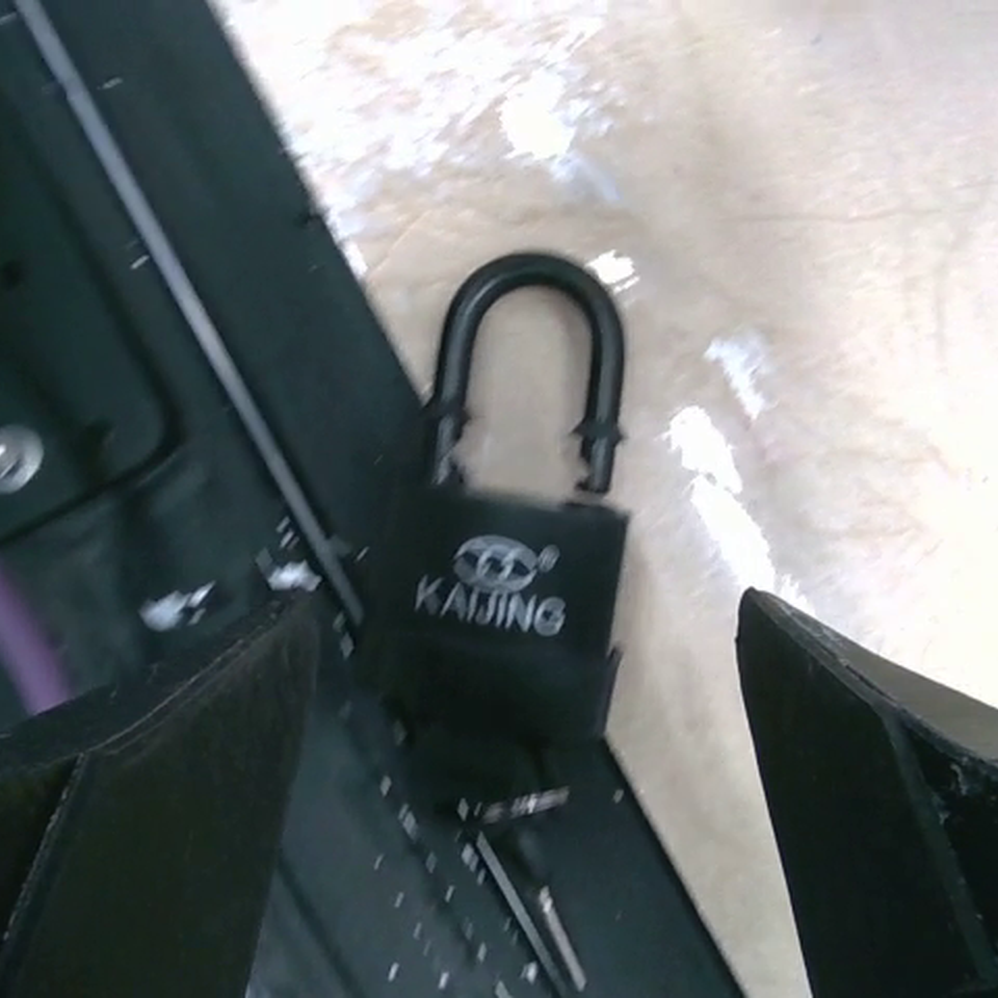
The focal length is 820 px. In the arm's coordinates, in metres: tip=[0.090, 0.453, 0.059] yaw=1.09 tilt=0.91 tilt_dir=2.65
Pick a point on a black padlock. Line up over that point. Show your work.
Black padlock: pixel (500, 606)
Going straight down, the gripper lands at: (524, 602)
Gap right in the picture ≈ -0.005 m
Gap up in the picture ≈ -0.001 m
Picture right, in the arm's axes = (cos(yaw), sin(yaw)) = (cos(1.09), sin(1.09)) = (0.462, 0.887)
Picture up, in the arm's axes = (-sin(yaw), cos(yaw)) = (-0.887, 0.462)
Move = gap right × picture right + gap up × picture up = -0.005 × (0.462, 0.887) + (-0.001) × (-0.887, 0.462) = (-0.001, -0.005) m
Target = tip + move = (0.090, 0.453) + (-0.001, -0.005) = (0.089, 0.448) m
Length of the move = √((-0.001)² + (-0.005)²) = 0.005 m
Lined up to begin with (within 0.02 m)? 0.005 < 0.02, so yes
